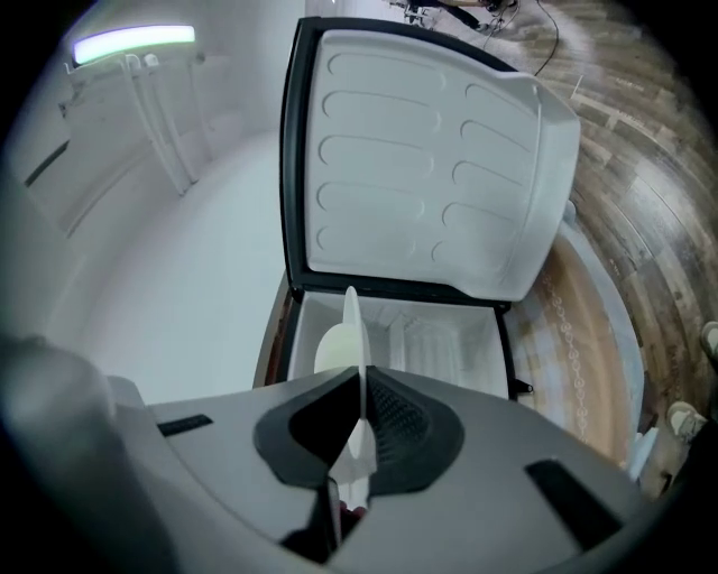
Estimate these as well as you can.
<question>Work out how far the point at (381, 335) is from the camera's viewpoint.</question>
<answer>Approx. 18.6 in.</answer>
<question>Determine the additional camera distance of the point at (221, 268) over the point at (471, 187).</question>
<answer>Approx. 16.9 in.</answer>
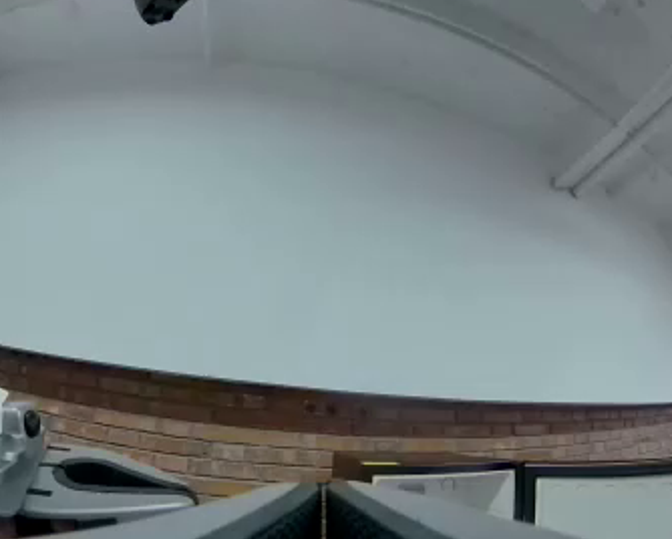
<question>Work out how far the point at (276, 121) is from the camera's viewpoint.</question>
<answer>Approx. 53.7 in.</answer>
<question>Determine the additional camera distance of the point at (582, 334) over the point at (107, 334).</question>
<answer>Approx. 18.4 in.</answer>
